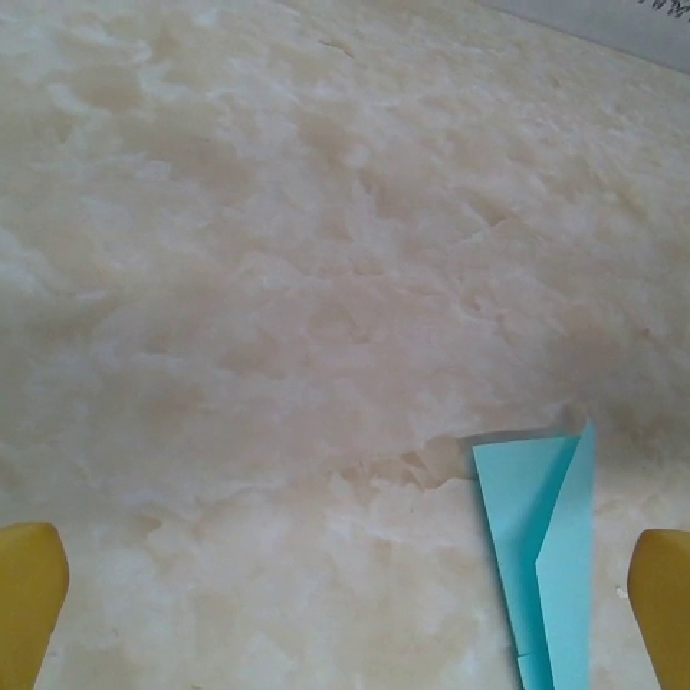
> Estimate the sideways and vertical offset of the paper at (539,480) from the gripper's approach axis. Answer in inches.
right 4.2, down 5.1
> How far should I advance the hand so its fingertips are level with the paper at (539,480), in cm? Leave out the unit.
18.1
